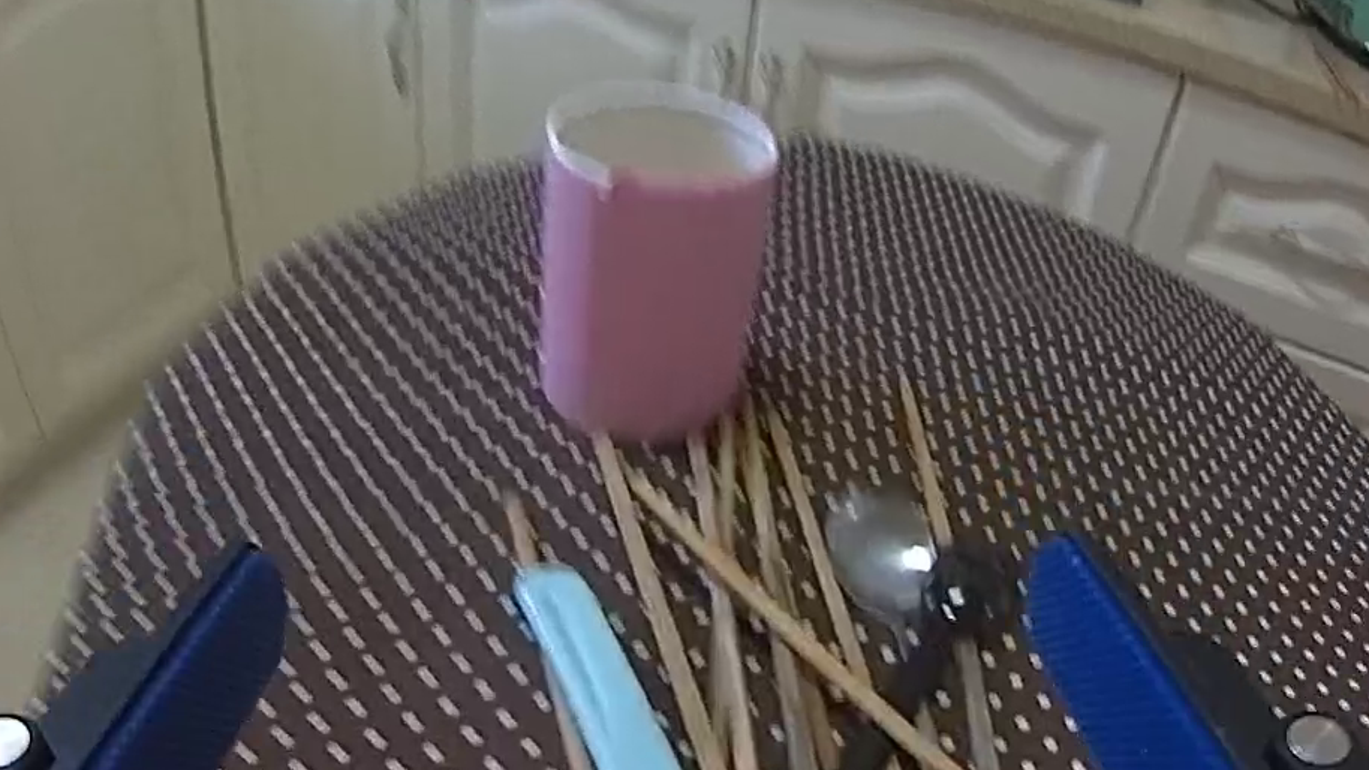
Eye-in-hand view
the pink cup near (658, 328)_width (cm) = 7.6
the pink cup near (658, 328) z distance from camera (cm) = 30.8
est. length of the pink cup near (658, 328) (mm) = 132
